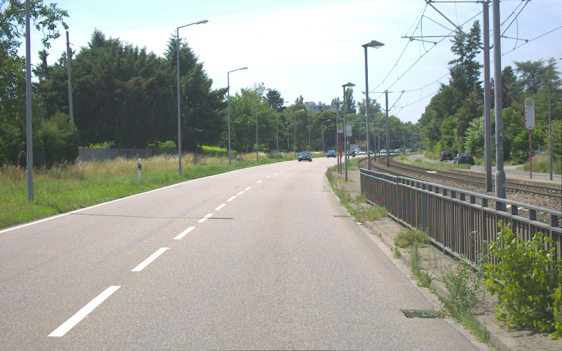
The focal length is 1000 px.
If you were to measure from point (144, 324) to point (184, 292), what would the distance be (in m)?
1.77

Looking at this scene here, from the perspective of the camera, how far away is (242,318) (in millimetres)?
9042

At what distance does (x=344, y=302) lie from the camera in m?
10.0

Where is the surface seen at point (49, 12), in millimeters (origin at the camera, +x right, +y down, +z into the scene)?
(-11046, -7649, 48257)

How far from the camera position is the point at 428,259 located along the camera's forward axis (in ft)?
41.7

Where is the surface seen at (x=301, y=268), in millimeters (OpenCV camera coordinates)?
(276, 1217, 12673)

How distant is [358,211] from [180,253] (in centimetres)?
1055

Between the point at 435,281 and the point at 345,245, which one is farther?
the point at 345,245

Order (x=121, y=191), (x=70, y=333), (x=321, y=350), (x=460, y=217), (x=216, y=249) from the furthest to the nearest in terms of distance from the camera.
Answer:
1. (x=121, y=191)
2. (x=216, y=249)
3. (x=460, y=217)
4. (x=70, y=333)
5. (x=321, y=350)

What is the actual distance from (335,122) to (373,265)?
61300 millimetres

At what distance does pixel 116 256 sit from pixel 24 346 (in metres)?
6.26

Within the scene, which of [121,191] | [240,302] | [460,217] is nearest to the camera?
[240,302]

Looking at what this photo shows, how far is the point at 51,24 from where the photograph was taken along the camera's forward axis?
4862 cm

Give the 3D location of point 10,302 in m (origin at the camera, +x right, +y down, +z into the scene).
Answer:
(-2.64, 1.27, 9.87)

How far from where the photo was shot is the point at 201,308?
9.67 metres

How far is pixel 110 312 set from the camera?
925 cm

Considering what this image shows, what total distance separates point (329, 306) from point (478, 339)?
197 cm

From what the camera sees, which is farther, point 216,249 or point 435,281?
point 216,249

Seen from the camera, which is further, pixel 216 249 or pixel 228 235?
pixel 228 235

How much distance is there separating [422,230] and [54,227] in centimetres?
751

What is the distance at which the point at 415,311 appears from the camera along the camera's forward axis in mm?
9518

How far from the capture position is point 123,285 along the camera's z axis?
1106 centimetres

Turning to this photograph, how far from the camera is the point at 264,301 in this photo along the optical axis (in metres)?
10.1
